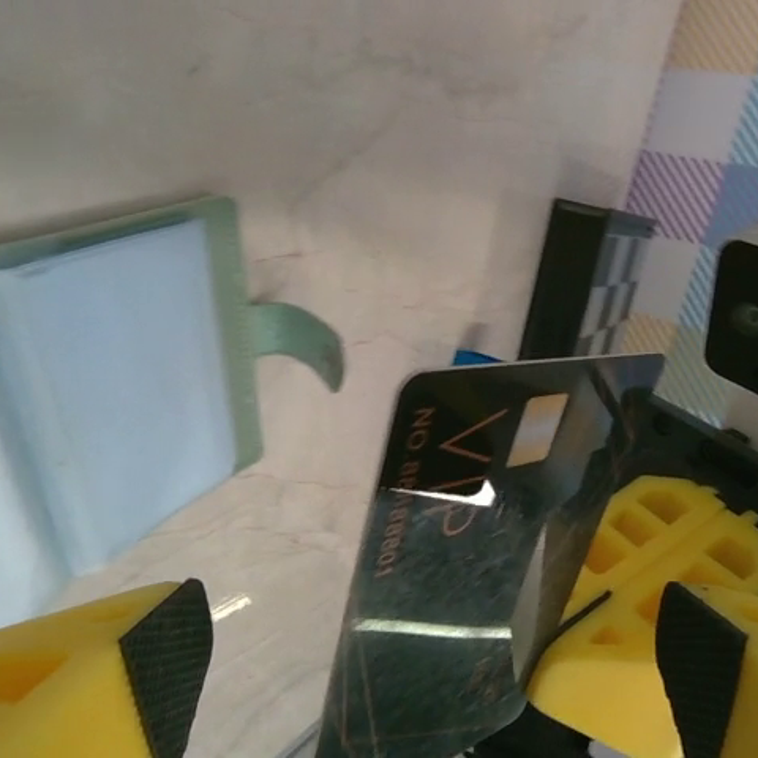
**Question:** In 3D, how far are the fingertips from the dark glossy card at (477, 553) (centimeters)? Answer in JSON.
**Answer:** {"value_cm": 1.1}

